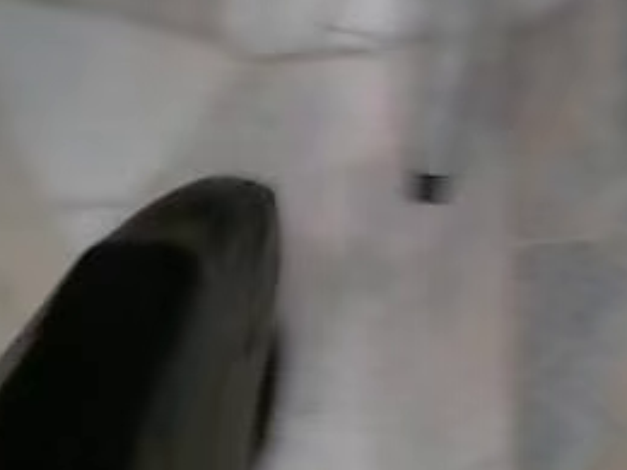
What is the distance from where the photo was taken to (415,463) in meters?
0.632

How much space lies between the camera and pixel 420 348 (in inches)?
24.36

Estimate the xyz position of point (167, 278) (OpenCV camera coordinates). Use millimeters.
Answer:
(-10, 3, 70)

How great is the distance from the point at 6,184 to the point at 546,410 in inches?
14.56

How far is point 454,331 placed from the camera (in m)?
0.614

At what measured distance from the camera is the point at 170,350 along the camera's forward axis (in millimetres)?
66

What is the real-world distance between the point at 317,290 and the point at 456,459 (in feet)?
0.461

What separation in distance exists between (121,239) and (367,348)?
1.818 ft

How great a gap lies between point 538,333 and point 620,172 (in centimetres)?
11.4

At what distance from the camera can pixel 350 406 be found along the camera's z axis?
2.069ft

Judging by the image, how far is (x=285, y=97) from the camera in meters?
0.603

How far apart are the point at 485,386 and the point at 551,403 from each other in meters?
0.043

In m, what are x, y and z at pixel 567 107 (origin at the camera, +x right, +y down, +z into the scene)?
(0.156, -0.078, 0.581)

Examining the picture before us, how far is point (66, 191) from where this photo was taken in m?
0.633

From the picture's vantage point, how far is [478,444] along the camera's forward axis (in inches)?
24.61

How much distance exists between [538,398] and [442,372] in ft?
0.209

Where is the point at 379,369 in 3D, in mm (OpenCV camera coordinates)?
(43, 85, 624)

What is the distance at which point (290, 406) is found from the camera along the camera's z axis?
25.00 inches
